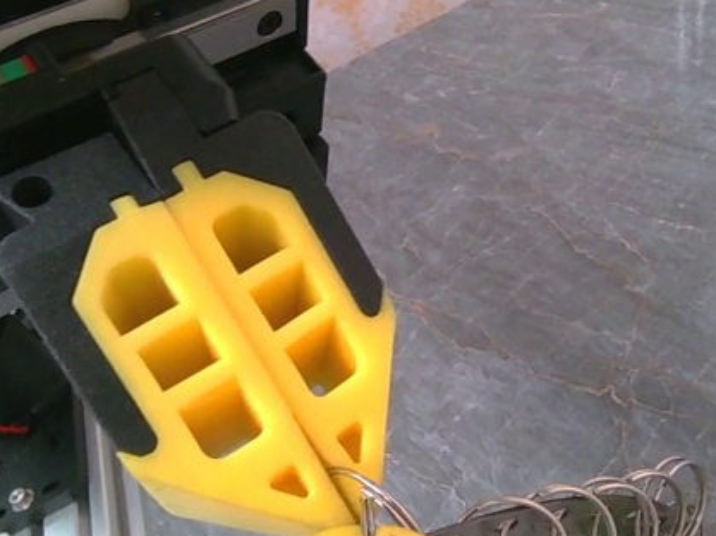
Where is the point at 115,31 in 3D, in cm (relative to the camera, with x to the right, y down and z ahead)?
(-4.5, -4.4, 12.8)

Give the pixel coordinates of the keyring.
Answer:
(601,521)

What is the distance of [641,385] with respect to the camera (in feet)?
1.04

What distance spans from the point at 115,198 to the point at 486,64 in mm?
509

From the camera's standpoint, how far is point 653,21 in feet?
1.75

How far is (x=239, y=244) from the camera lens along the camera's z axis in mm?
120

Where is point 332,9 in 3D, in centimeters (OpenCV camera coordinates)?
(-2.6, -26.2, 69.9)

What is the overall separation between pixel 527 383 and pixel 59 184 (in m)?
0.27

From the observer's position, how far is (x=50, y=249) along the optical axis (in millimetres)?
105

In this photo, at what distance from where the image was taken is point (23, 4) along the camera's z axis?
10.9 centimetres

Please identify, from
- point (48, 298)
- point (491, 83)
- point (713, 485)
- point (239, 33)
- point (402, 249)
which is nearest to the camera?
point (48, 298)

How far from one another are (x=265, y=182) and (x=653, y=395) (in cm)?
26.0

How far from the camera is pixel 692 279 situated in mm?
349

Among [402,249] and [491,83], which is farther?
[491,83]

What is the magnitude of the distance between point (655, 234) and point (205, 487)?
1.127 feet

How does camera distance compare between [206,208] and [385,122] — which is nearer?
[206,208]

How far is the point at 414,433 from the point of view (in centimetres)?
34.0

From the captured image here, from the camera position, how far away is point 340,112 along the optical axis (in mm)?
594
